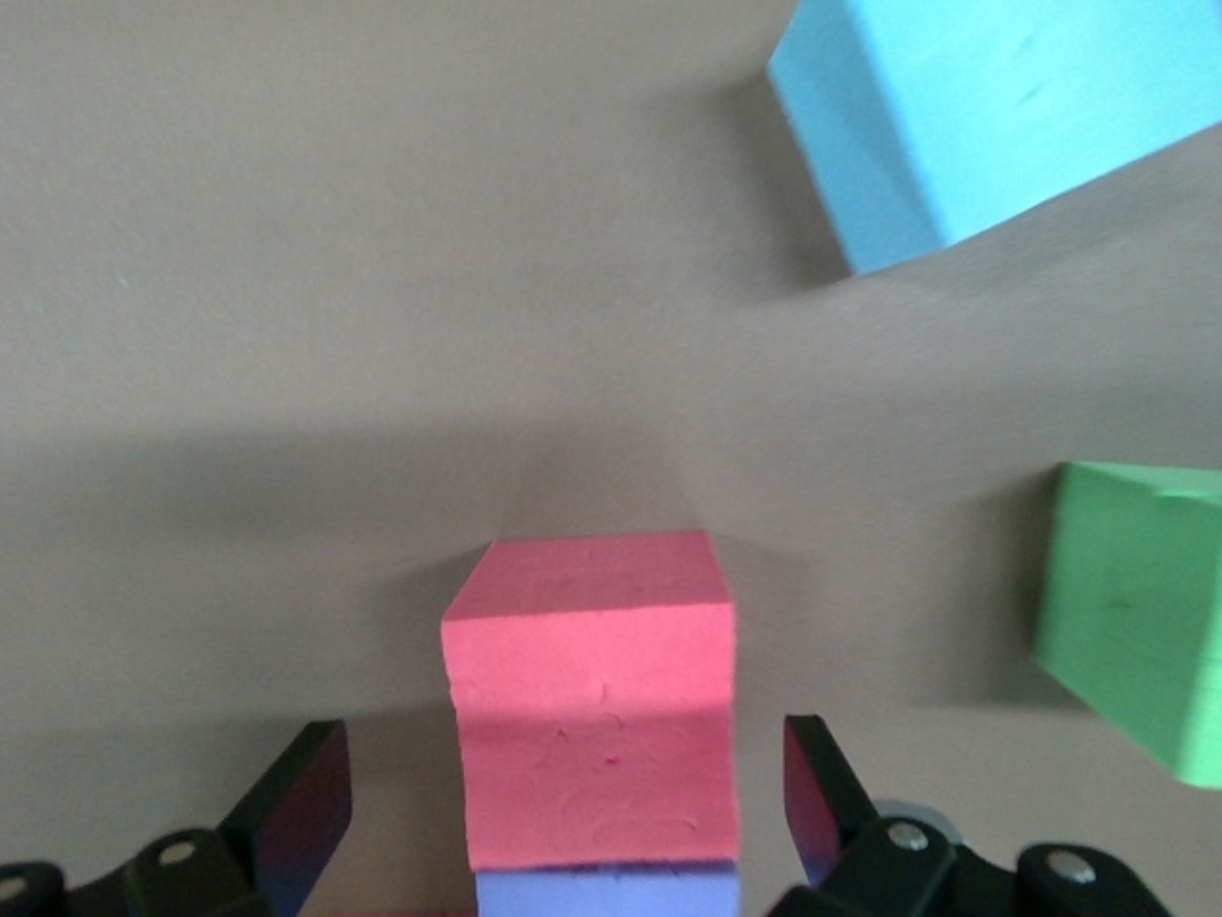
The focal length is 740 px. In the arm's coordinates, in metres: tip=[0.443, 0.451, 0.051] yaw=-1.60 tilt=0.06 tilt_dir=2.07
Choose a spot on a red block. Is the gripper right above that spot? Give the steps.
Red block: pixel (596, 711)
Going straight down, the gripper lands at: (566, 730)
Gap right in the image ≈ 0.008 m
Gap up in the image ≈ 0.009 m
Image right, in the arm's axes = (cos(yaw), sin(yaw)) = (cos(-1.60), sin(-1.60)) = (-0.029, -1.000)
Image up, in the arm's axes = (-sin(yaw), cos(yaw)) = (1.000, -0.029)
Move = gap right × image right + gap up × image up = 0.008 × (-0.029, -1.000) + 0.009 × (1.000, -0.029) = (0.009, -0.008) m
Target = tip + move = (0.443, 0.451) + (0.009, -0.008) = (0.452, 0.443) m
Distance to move = √(0.009² + (-0.008)²) = 0.012 m
Lined up (within 0.02 m)? 0.012 < 0.02, so yes
